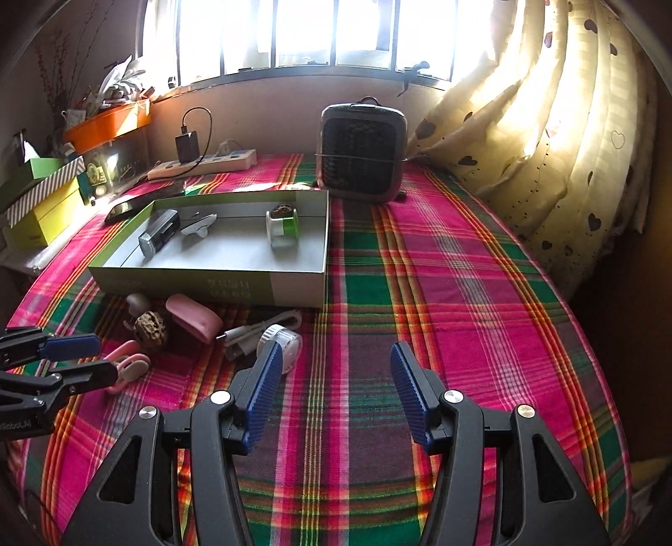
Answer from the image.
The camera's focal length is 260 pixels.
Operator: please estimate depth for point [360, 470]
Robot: 0.112 meters
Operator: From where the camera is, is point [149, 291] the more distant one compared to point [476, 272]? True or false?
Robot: False
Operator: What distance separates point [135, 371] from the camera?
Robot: 0.134 meters
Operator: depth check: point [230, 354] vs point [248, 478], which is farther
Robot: Point [230, 354]
